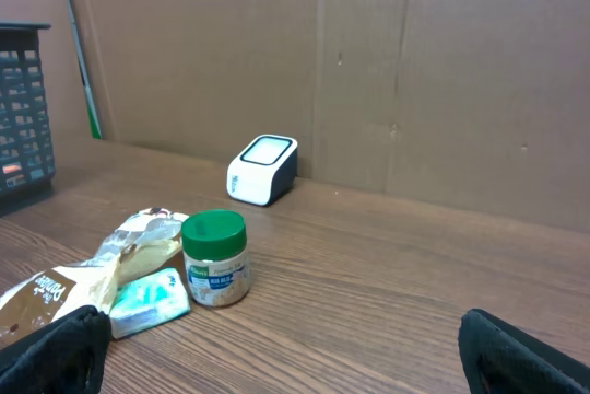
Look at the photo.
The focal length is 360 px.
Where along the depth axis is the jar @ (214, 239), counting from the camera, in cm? Roughly 34.2 cm from the viewpoint.
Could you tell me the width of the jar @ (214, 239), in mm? I'd put it at 63 mm.
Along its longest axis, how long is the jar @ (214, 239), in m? It comes to about 0.101 m.
